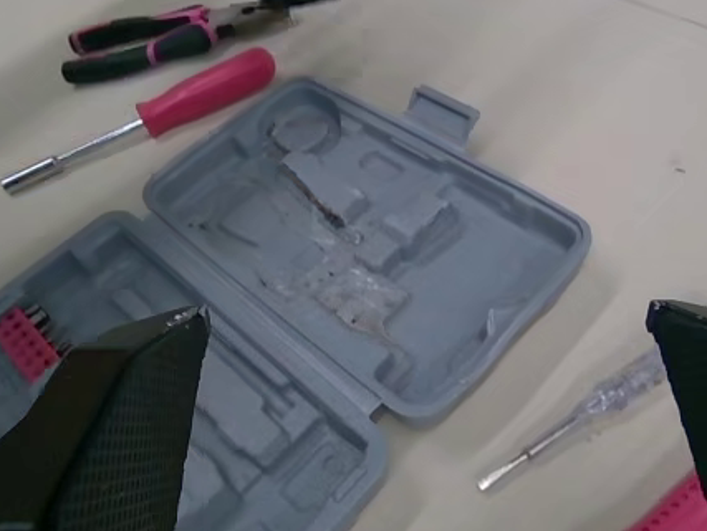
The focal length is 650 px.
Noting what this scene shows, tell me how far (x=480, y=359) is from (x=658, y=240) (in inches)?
4.33

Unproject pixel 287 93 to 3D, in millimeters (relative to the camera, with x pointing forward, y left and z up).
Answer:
(375, 38, 100)

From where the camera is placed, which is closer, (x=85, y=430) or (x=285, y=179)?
(x=85, y=430)

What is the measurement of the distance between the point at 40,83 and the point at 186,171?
0.593ft

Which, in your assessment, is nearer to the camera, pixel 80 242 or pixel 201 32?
pixel 80 242

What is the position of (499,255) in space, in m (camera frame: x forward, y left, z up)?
(0.297, -0.067, 0.005)

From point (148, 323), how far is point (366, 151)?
26.7cm

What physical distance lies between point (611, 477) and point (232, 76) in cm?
30.0

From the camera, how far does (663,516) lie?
0.220 m

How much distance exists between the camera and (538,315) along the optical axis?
0.282 meters

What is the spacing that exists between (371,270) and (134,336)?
0.721 feet

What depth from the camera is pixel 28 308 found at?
12.43 inches

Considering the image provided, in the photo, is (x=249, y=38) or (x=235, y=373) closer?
(x=235, y=373)

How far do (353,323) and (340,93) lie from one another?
5.77 inches

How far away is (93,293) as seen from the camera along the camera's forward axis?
1.050ft

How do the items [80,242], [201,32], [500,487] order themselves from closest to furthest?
[500,487] → [80,242] → [201,32]

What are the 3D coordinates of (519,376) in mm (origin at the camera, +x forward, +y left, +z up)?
(268, -69, -46)

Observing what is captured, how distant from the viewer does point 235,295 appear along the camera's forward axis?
29.6 centimetres

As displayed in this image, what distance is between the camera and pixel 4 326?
30.6cm

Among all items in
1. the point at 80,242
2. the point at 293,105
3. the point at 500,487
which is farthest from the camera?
the point at 293,105

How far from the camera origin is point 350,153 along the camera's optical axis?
35.1 cm

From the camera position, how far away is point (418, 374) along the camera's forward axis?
26.8cm

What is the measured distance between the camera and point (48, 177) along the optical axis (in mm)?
393
